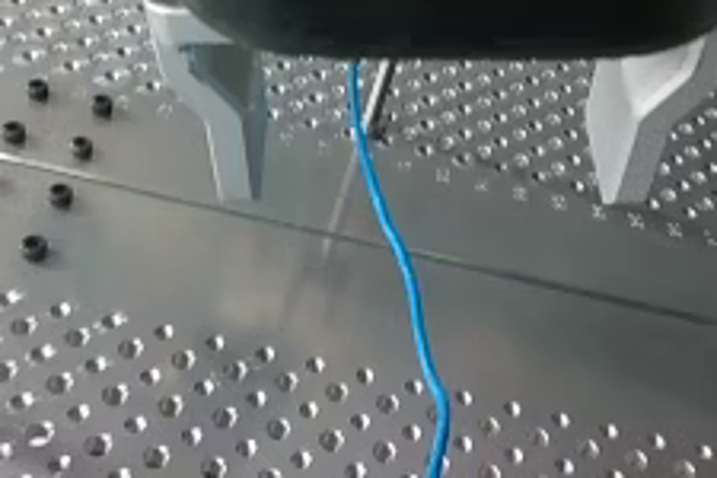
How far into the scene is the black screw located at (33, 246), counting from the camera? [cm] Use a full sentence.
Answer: The estimated depth of the black screw located at (33, 246) from the camera is 39.2 centimeters.
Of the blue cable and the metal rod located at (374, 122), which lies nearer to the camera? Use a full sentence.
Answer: Weighing the blue cable against the metal rod located at (374, 122) for camera distance, the nearer is the blue cable.
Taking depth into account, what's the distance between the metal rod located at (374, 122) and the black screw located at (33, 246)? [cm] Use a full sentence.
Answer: As the crow flies, the metal rod located at (374, 122) to the black screw located at (33, 246) is 18.2 centimeters.
